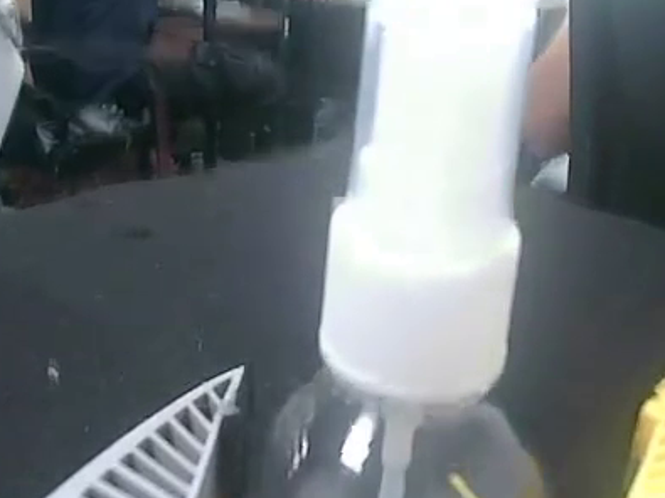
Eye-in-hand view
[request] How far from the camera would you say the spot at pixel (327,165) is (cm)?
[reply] 51.0 cm
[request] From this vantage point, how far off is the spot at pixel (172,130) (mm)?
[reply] 1770 mm
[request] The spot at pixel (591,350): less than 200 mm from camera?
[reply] no
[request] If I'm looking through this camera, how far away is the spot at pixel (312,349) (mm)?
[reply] 301 mm
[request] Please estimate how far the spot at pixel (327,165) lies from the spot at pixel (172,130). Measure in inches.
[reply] 52.4 in
